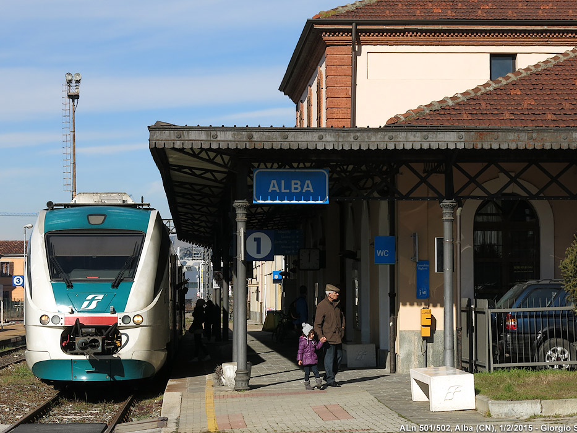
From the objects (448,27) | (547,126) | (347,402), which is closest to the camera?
(347,402)

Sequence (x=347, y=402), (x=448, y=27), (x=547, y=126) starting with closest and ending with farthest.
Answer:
(x=347, y=402)
(x=547, y=126)
(x=448, y=27)

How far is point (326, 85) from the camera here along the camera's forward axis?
2263 centimetres

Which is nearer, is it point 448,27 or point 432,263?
point 432,263

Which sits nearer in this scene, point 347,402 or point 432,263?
point 347,402

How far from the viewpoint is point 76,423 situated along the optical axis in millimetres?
11705

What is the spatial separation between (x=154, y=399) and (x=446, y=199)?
6020mm

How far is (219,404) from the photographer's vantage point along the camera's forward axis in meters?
11.8

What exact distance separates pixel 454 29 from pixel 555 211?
7.91 metres

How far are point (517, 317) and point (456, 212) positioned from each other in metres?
2.49

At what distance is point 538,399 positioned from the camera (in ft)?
32.9

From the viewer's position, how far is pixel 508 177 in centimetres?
1399

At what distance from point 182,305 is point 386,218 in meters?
9.28

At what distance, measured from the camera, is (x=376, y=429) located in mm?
9399

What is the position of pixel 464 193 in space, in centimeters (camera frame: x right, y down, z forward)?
(325, -42, 1565)

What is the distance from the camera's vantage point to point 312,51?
24.9 m

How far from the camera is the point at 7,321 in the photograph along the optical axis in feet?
193

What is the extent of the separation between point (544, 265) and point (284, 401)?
6.63 meters

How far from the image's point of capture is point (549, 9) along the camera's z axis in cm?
2315

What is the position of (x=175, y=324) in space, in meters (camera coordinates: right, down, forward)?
(-2.54, 2.43, 19.02)

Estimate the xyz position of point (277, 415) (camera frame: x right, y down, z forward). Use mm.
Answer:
(-141, 2519, 10679)

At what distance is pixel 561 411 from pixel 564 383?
68.5 inches
